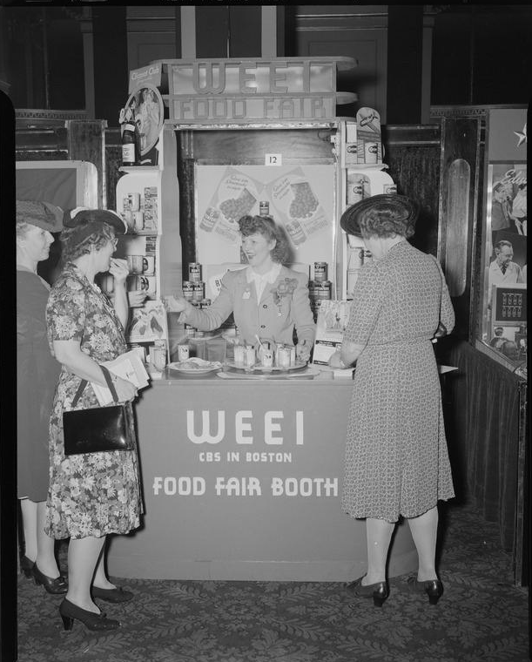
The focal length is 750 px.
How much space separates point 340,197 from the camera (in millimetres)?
4268

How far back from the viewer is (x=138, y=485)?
333 cm

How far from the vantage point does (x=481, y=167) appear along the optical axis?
520 cm

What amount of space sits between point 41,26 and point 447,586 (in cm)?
368

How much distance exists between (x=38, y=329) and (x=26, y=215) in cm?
52

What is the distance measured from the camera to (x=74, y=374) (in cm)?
308

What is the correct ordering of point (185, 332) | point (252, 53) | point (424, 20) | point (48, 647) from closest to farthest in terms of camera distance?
point (48, 647) < point (252, 53) < point (185, 332) < point (424, 20)

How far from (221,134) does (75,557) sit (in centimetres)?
377

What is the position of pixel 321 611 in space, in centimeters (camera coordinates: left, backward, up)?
(-25, -335, -126)

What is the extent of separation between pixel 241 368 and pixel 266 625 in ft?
3.88

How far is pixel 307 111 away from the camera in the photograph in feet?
13.4

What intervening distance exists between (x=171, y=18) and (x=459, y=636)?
18.3 ft

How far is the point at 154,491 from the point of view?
3.59 metres

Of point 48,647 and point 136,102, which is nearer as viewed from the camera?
point 48,647

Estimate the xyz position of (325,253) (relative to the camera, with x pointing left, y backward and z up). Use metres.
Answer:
(-0.46, -5.81, 0.60)

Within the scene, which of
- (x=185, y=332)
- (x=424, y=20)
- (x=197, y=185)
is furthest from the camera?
(x=424, y=20)

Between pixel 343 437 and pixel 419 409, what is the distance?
1.42 ft

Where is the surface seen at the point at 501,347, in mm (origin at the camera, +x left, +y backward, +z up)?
(-1447, -4568, -104)

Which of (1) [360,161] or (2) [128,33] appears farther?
(2) [128,33]

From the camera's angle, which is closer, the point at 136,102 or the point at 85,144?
the point at 136,102

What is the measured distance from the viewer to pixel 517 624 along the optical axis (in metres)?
3.30

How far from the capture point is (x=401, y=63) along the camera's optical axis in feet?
22.4

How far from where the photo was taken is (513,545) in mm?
3822
